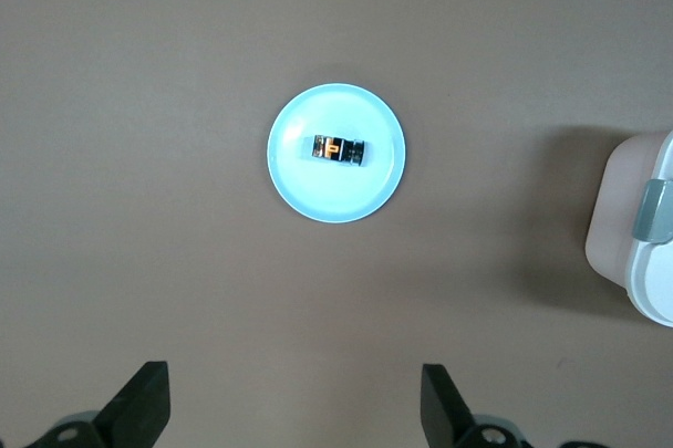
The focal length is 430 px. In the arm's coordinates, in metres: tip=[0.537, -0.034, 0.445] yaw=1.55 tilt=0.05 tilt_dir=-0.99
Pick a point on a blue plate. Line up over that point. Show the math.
Blue plate: pixel (330, 191)
Spot straight below the gripper: (328, 231)
Gap right in the image ≈ 0.004 m
Gap up in the image ≈ 0.057 m
Image right, in the arm's axes = (cos(yaw), sin(yaw)) = (cos(1.55), sin(1.55)) = (0.021, 1.000)
Image up, in the arm's axes = (-sin(yaw), cos(yaw)) = (-1.000, 0.021)
Move = gap right × image right + gap up × image up = 0.004 × (0.021, 1.000) + 0.057 × (-1.000, 0.021) = (-0.057, 0.005) m
New position = tip + move = (0.537, -0.034) + (-0.057, 0.005) = (0.480, -0.029) m
Length of the move = √((-0.057)² + 0.005²) = 0.057 m
Lined up before the move (within 0.02 m)? 0.057 ≥ 0.02, so no
